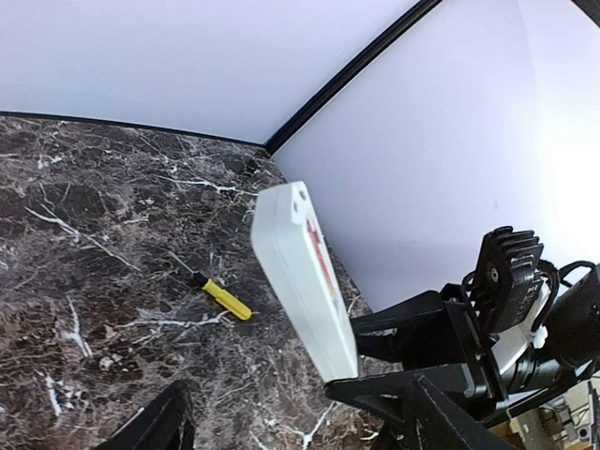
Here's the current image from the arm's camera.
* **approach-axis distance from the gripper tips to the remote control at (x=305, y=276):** 1.3 in.
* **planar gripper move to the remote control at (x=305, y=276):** Right by 0.1 in / up by 1.0 in.
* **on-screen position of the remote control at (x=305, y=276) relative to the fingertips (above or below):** Above.
